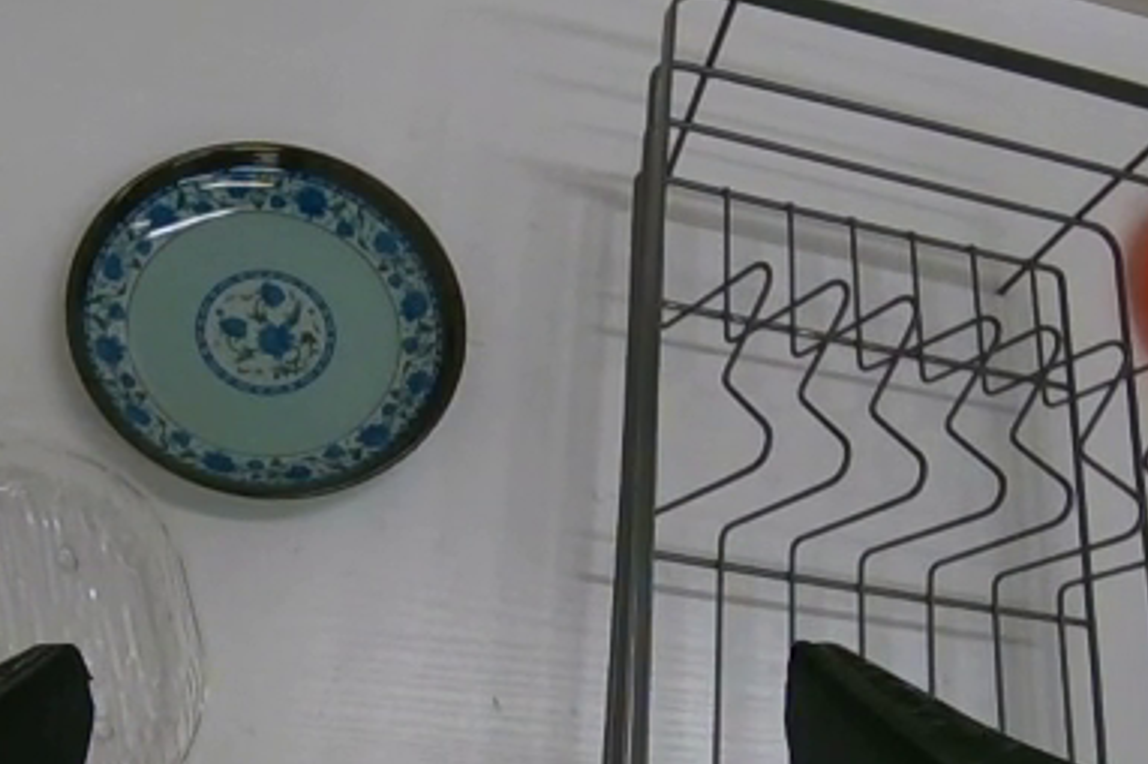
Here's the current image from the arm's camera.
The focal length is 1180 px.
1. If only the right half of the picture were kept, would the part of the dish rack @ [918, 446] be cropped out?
No.
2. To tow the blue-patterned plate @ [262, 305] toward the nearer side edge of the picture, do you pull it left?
Yes.
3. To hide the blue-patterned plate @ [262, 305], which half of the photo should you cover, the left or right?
Left.
